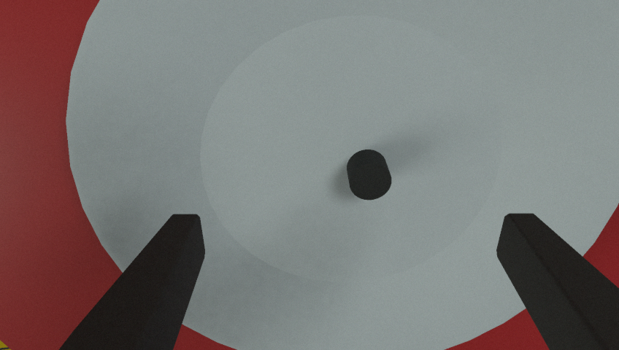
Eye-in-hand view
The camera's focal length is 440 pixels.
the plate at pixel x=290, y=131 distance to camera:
0.20 meters
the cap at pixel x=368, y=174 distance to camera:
0.19 meters
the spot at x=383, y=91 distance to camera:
0.19 meters
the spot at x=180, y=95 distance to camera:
0.18 meters
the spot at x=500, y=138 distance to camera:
0.20 meters
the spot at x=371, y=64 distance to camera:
0.18 meters
